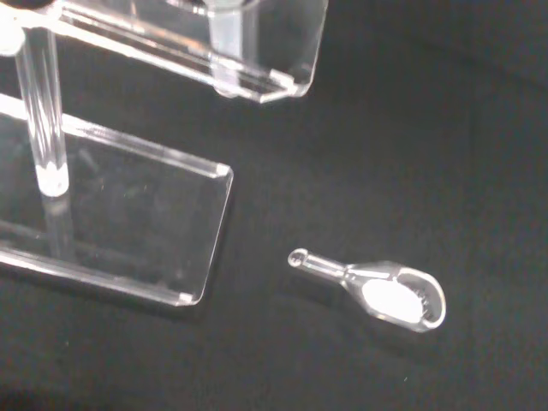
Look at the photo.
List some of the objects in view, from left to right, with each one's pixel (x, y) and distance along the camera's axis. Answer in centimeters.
- clear glass weighing funnel: [260, 50]; 15.7 cm
- clear glass weighing funnel: [410, 298]; 34.2 cm

